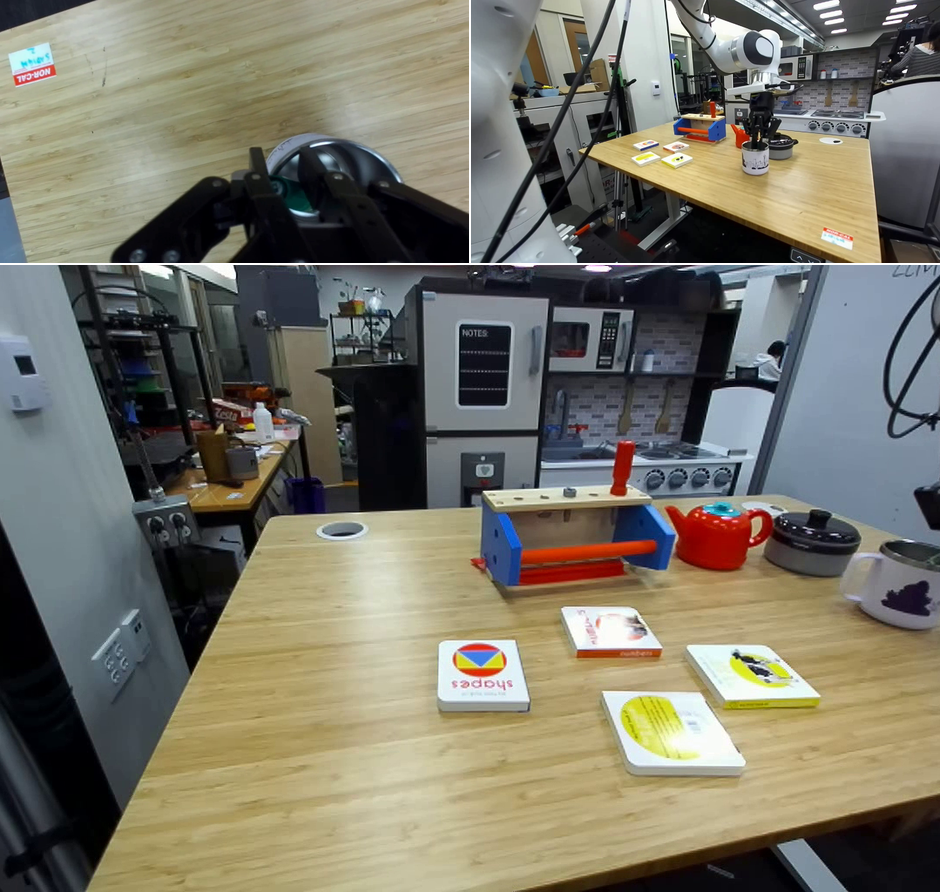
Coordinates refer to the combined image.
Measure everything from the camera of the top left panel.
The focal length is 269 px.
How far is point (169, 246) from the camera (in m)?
0.09
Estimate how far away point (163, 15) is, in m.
0.26
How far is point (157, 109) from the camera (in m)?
0.27
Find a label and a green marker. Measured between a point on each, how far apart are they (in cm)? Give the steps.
Label: pixel (32, 65), depth ≈ 28.1 cm
Green marker: pixel (296, 198), depth ≈ 16.2 cm
Difference in the image plane ≈ 27.1 cm
Depth difference = 28.1 - 16.2 = 11.9 cm
Straight-line distance = √(difference in the image plane² + depth difference²) = √(27.1² + 11.9²) = 29.6 cm
